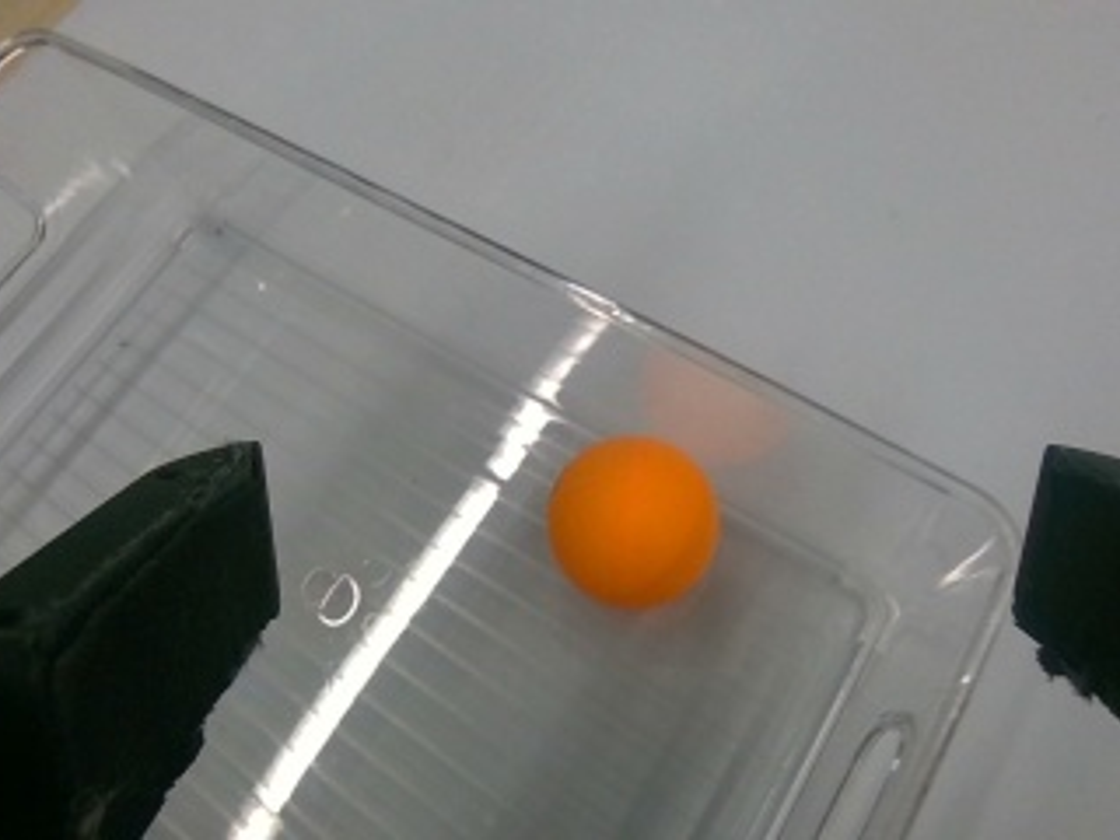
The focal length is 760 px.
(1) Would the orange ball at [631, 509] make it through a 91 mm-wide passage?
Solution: Yes.
